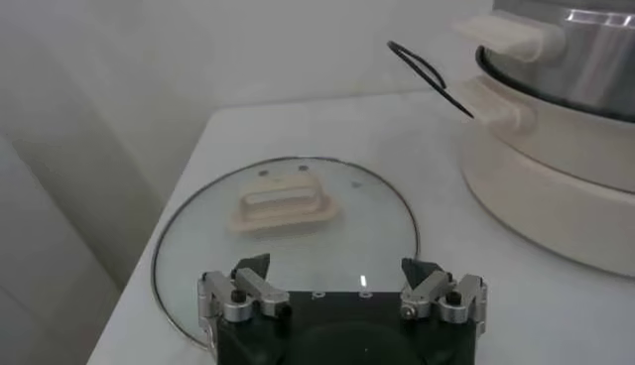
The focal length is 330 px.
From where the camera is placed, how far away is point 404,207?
380 millimetres

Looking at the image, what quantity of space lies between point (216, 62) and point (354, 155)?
308 millimetres

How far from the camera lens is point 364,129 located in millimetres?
529

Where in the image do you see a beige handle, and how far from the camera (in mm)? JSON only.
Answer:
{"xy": [282, 204], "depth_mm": 342}

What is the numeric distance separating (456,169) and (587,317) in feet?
0.705

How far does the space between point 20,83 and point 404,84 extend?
701mm

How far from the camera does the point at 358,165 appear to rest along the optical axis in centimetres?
45.5

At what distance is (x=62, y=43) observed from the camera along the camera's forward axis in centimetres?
54.7

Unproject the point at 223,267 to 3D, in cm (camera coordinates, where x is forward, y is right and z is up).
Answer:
(33.0, -9.7, -8.4)

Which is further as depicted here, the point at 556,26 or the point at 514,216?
the point at 514,216

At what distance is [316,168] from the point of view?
0.446 m

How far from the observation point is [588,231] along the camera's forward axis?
284 mm

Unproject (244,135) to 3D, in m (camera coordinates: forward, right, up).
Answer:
(0.541, -0.124, 0.081)

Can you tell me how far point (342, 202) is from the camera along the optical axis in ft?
1.287

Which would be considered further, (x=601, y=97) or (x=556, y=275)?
(x=556, y=275)

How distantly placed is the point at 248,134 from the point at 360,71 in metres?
0.236

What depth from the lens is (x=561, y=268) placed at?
30.8cm

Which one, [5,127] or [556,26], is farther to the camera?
[5,127]
